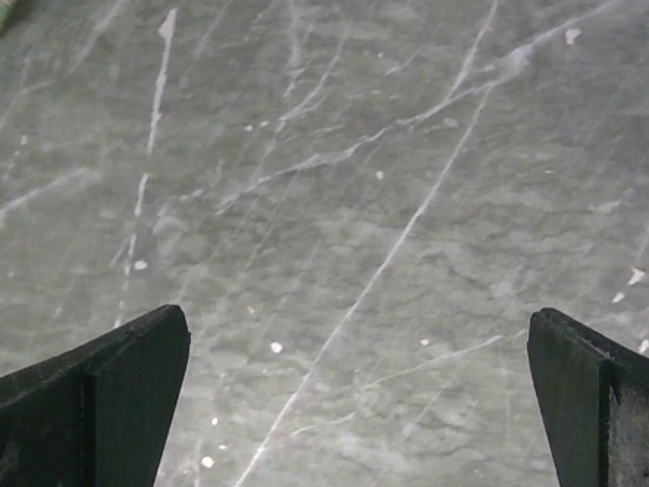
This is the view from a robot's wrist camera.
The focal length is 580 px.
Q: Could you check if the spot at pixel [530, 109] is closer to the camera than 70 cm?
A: yes
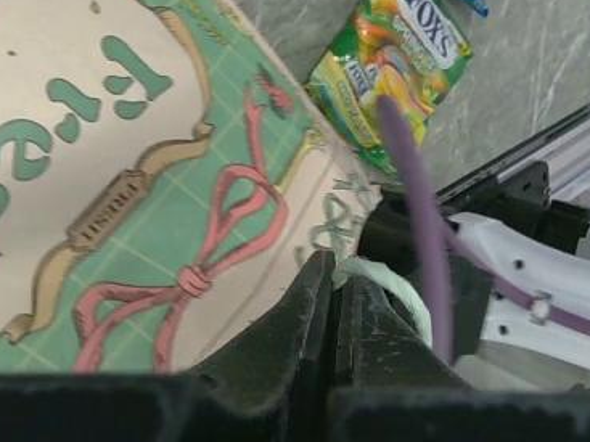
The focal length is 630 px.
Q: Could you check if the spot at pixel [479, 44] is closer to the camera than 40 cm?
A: no
